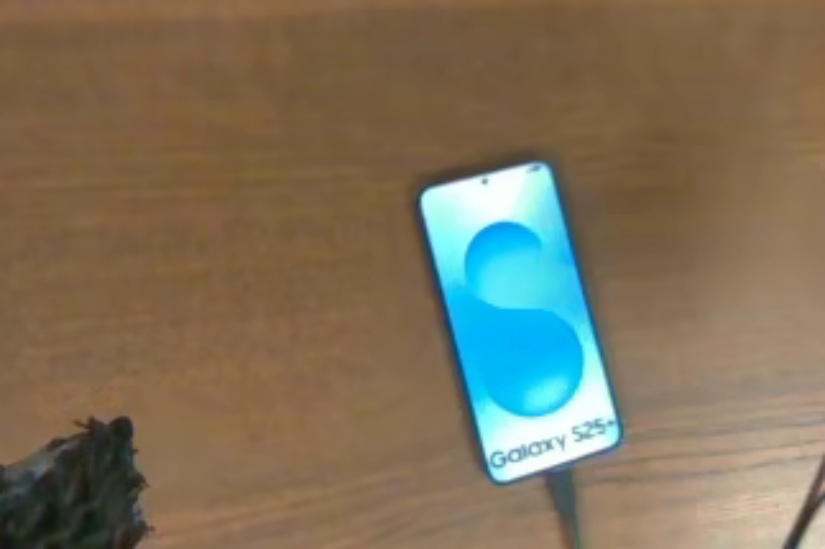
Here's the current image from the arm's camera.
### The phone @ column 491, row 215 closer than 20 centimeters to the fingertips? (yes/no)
no

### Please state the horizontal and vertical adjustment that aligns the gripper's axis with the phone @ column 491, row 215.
2.3 centimeters to the left, 13.1 centimeters down

